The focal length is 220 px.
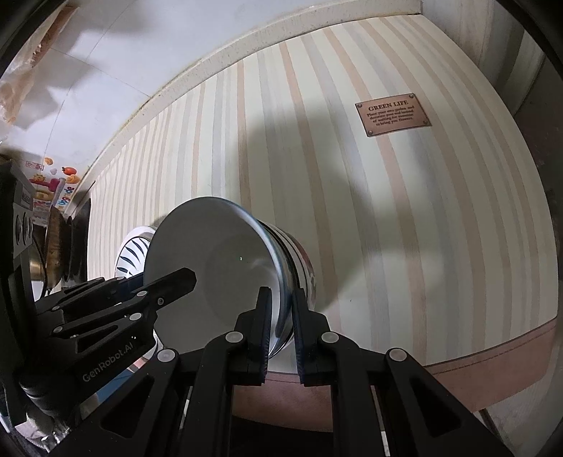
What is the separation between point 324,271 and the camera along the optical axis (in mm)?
199

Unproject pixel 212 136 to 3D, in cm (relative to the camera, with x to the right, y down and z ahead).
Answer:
(-10.1, -13.5, 29.3)

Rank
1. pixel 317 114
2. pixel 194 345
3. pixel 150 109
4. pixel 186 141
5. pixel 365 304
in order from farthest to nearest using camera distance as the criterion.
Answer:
pixel 150 109 → pixel 186 141 → pixel 317 114 → pixel 365 304 → pixel 194 345

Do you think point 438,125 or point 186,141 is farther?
point 186,141

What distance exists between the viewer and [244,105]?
0.275 metres

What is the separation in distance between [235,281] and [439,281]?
177 mm

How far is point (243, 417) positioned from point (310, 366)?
251 mm

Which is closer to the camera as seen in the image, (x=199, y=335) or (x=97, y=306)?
(x=97, y=306)

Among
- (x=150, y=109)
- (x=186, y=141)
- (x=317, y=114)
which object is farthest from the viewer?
(x=150, y=109)

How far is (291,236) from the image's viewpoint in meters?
0.216

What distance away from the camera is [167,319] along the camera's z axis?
0.149 meters

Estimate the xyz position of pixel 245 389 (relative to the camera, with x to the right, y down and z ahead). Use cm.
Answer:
(-4.3, 19.2, 21.2)

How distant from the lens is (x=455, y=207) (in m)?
0.153

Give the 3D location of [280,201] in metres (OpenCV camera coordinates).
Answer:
(-0.001, -0.028, 0.230)

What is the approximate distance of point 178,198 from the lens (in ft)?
0.998

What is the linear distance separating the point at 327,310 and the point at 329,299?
11mm

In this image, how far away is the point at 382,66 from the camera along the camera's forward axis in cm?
19.5

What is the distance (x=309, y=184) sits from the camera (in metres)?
0.218

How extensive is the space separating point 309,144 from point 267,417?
0.321m

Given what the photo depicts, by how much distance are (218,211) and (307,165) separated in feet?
0.379

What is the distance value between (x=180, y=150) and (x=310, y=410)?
406 millimetres

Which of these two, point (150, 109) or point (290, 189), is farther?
point (150, 109)

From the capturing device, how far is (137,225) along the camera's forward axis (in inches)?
13.87
